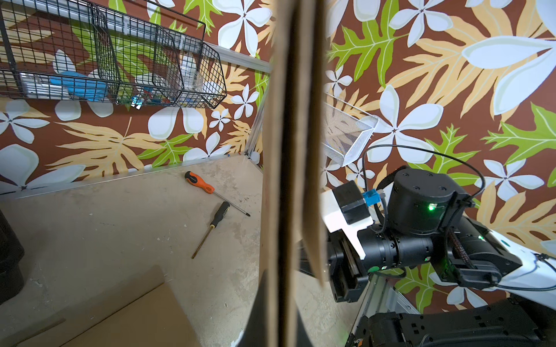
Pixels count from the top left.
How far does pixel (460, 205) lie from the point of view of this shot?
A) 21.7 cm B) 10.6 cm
A)
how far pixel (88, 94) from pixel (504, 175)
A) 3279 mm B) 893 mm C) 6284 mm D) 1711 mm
B)
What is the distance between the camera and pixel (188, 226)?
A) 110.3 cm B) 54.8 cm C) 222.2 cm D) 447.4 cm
B)
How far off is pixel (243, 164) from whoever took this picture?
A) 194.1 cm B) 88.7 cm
B)
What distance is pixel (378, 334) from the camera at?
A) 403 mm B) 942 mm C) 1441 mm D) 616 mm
A)
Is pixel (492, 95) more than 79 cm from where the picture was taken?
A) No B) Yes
A)
